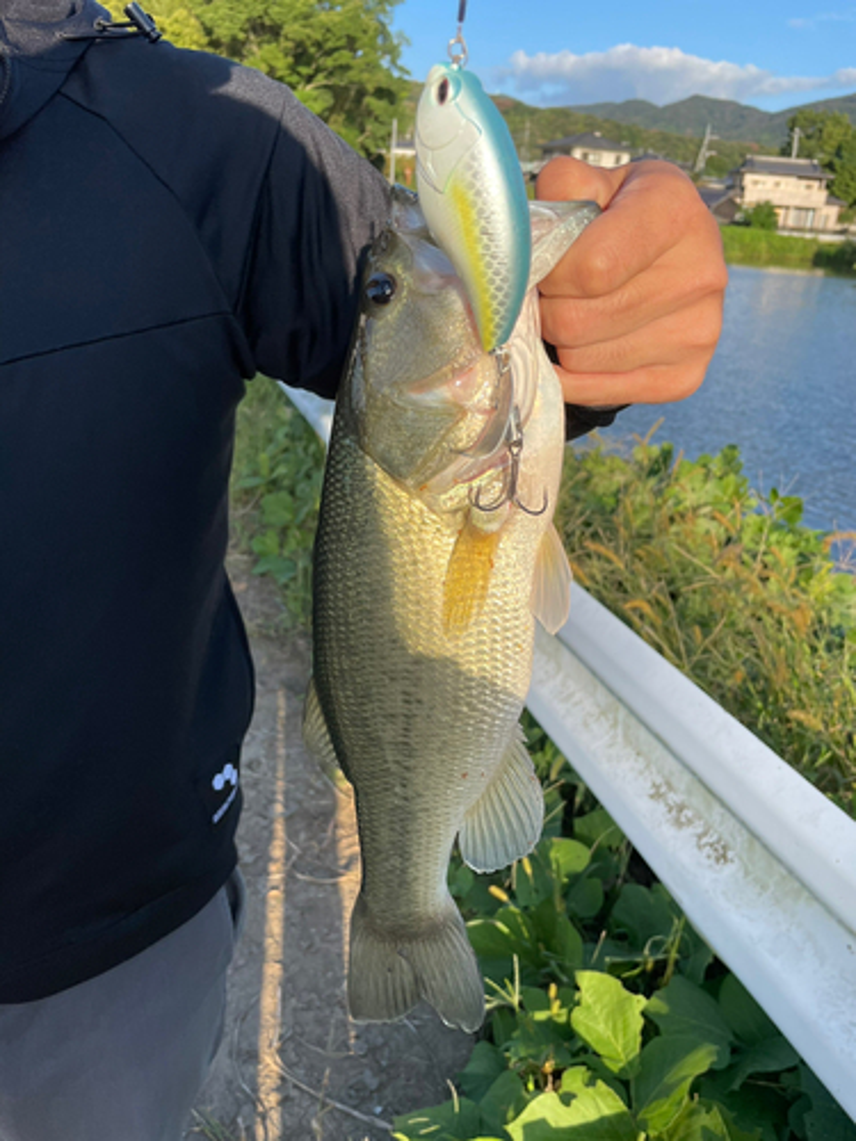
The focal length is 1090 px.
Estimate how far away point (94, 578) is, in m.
0.443
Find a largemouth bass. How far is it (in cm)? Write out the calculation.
Position in the image: (434, 601)
Endpoints: (400, 1012), (414, 197)
Size in pixels = √((414 − 400)² + (1012 − 197)²) = 815 px
True size ≈ 34.0 cm
Depth = focal length × true size ÷ size in pixels = 1090 × 34.0 ÷ 815 = 45.5 cm
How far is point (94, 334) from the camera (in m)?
0.433
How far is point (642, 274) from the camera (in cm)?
39.5
